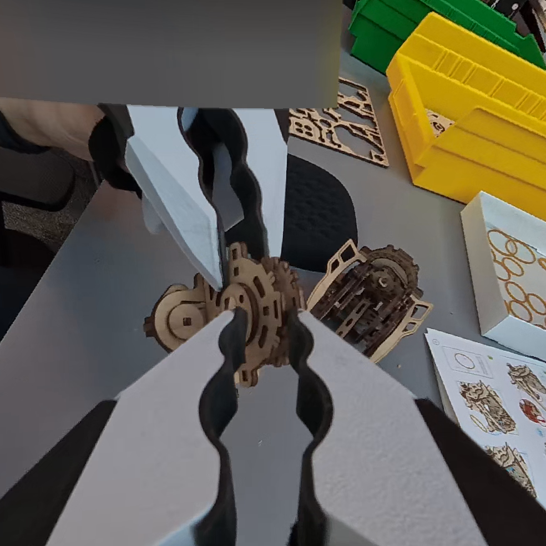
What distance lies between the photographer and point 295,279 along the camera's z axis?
15.7 centimetres

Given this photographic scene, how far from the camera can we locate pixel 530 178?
52.3 centimetres

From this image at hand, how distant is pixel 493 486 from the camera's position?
0.229ft

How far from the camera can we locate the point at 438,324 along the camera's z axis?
39.2 centimetres

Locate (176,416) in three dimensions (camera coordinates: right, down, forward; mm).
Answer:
(-20, 30, 87)

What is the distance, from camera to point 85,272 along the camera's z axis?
0.29m

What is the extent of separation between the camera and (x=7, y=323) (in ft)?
1.25

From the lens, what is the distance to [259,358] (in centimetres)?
15.4

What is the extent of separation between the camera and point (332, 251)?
14.69 inches

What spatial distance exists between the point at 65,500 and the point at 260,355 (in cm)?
9.2

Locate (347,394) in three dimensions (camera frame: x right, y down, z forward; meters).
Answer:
(0.016, 0.028, 0.093)

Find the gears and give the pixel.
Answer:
(254, 314)
